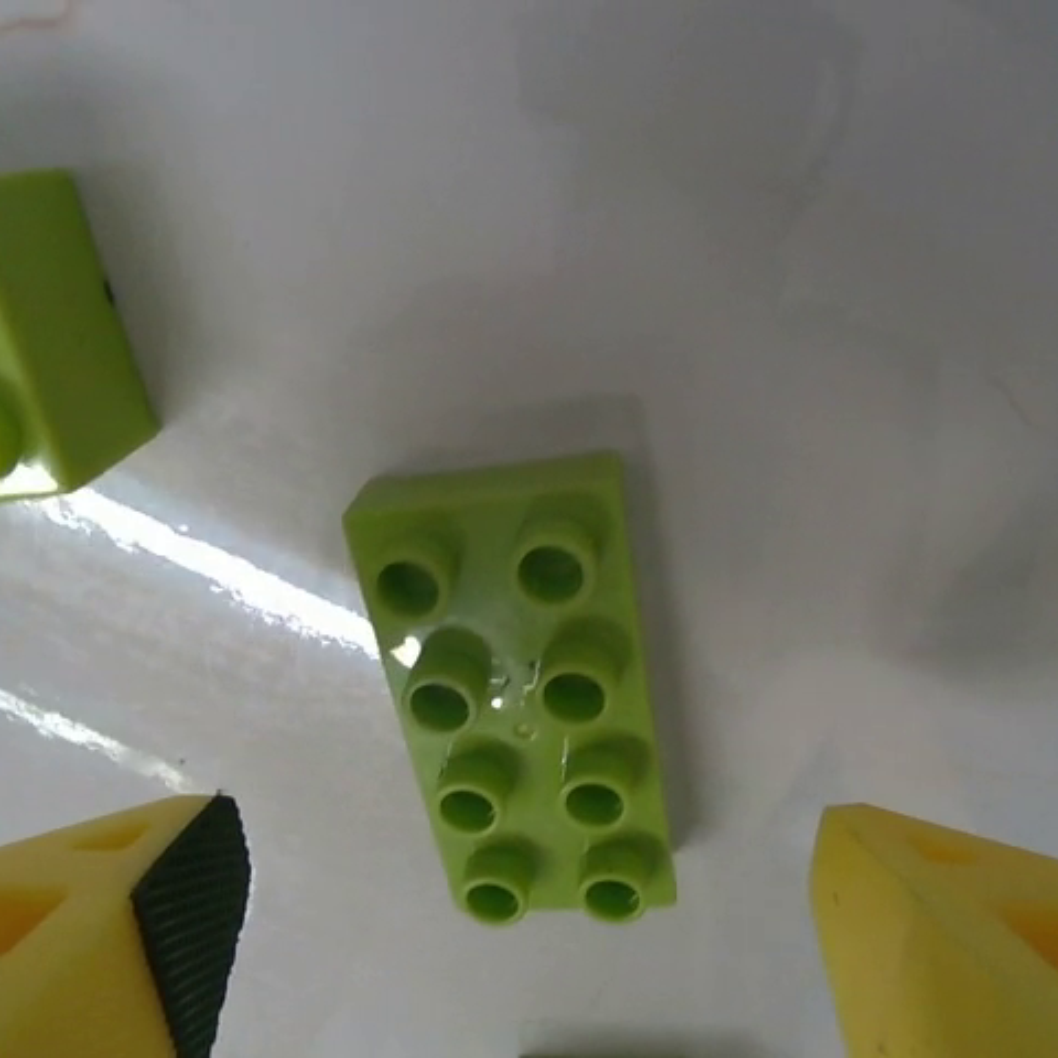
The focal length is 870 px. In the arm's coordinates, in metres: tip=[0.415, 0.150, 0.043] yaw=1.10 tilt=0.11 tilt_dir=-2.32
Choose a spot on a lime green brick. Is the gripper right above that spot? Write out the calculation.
Lime green brick: at (497, 574)
Going straight down, the gripper lands at: (538, 753)
Offset right in the picture ≈ -0.005 m
Offset up in the picture ≈ 0.025 m
Picture right, in the arm's axes = (cos(yaw), sin(yaw)) = (cos(1.10), sin(1.10)) = (0.454, 0.891)
Picture up, in the arm's axes = (-sin(yaw), cos(yaw)) = (-0.891, 0.454)
Move = offset right * picture right + offset up * picture up = -0.005 * (0.454, 0.891) + 0.025 * (-0.891, 0.454) = (-0.025, 0.007) m
Goal = tip + move = (0.415, 0.150) + (-0.025, 0.007) = (0.390, 0.157) m
Length of the move = sqrt((-0.025)^2 + 0.007^2) = 0.026 m
Lined up (within 0.02 m)? 0.026 >= 0.02, so no
